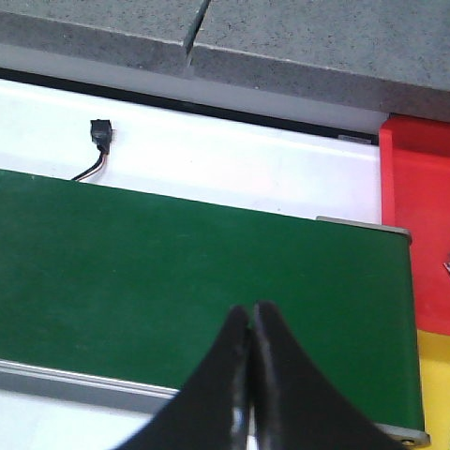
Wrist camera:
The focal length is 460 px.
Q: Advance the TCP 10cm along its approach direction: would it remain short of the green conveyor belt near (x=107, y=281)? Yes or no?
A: Yes.
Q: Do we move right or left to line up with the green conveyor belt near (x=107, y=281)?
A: Looks like left.
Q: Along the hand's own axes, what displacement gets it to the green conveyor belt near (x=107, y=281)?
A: Shift 10.5cm left, 8.9cm down and 19.1cm forward.
